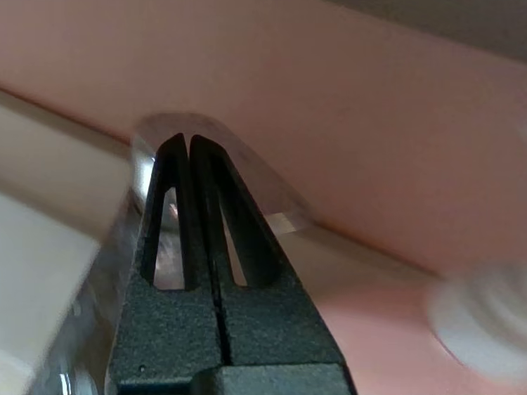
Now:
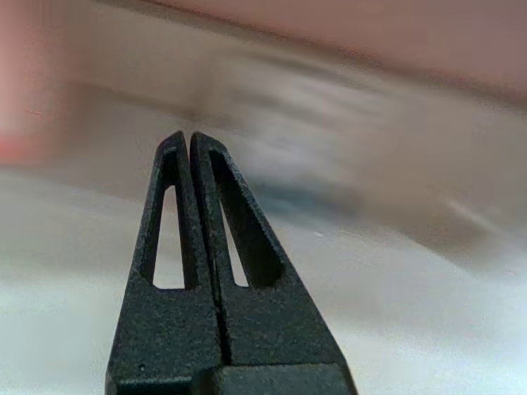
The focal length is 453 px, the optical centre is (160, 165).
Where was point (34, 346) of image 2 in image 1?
out of view
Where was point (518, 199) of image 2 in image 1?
out of view
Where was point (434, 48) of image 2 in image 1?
out of view
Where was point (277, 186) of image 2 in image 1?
out of view
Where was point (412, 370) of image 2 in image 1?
out of view
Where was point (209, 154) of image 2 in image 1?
on the gripper
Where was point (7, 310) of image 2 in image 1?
out of view
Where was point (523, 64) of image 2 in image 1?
out of view
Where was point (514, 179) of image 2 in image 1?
out of view
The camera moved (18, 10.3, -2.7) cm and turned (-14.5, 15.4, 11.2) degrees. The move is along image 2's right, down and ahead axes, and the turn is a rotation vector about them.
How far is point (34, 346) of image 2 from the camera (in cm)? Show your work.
Same point in image 1: out of view, so can't triangulate
Estimated depth ~ 33.1 cm
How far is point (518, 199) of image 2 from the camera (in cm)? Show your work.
Same point in image 1: out of view, so can't triangulate
Estimated depth ~ 39.6 cm
